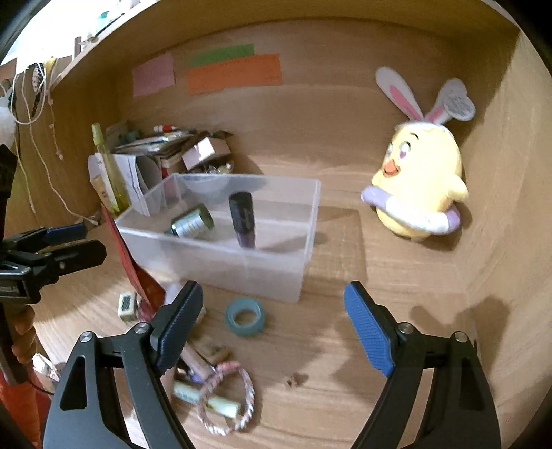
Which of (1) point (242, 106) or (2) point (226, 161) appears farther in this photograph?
(2) point (226, 161)

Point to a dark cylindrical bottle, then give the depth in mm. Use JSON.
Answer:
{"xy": [242, 221], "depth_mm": 234}

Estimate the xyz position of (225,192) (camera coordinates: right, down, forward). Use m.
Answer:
(-0.077, -0.060, 0.342)

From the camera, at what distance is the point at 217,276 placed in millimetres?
230

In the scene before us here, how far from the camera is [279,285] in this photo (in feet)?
0.688

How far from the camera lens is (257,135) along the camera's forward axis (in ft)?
1.303

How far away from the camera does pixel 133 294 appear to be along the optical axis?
216 mm

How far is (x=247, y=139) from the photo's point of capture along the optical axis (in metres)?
0.407

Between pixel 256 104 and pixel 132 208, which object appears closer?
pixel 132 208

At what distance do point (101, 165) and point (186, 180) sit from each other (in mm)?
198

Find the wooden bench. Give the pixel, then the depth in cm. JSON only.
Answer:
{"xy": [402, 288], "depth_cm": 22.1}

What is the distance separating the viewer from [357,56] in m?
0.250

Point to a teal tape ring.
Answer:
[246, 317]

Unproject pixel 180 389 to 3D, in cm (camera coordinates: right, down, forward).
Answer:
(-8.0, 13.9, 13.4)

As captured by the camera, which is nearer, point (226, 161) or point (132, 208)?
point (132, 208)

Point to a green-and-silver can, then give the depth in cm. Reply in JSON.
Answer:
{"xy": [193, 223], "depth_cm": 28.8}

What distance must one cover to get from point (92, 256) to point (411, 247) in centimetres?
37.9

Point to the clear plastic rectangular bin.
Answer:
(221,263)

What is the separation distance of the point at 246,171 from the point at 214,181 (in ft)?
0.433

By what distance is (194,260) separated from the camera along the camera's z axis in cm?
22.1

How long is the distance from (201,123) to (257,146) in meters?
0.139

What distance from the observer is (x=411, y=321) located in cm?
18.3
